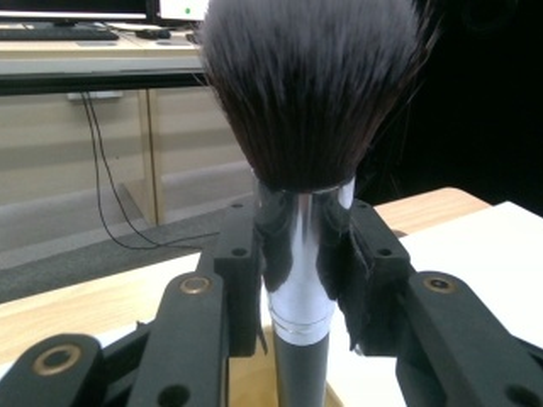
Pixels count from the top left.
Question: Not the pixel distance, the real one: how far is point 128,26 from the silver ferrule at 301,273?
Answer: Approximately 66.4 inches.

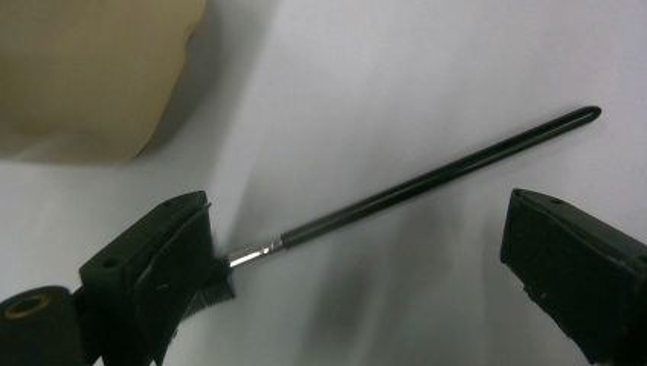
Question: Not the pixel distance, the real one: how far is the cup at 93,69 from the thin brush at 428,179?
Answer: Approximately 4.1 inches.

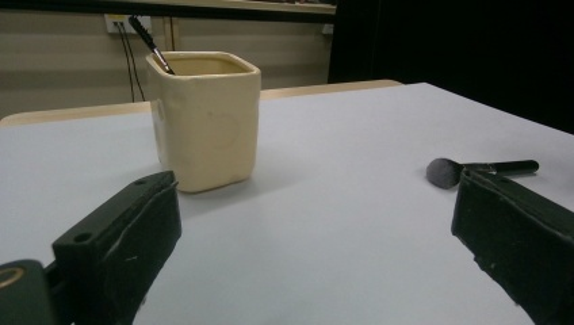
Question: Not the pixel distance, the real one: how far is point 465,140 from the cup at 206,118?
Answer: Approximately 15.5 inches.

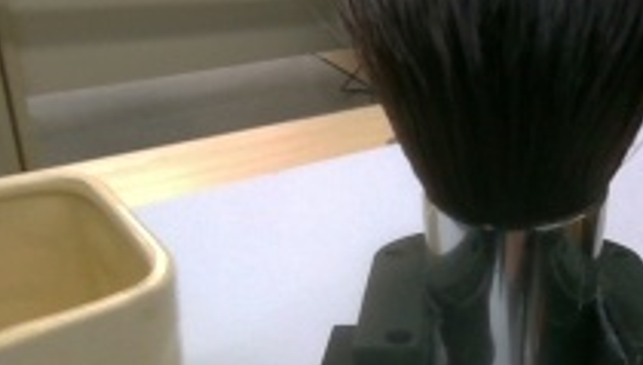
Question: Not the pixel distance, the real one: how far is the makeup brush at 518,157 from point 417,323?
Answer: Approximately 0.9 inches.

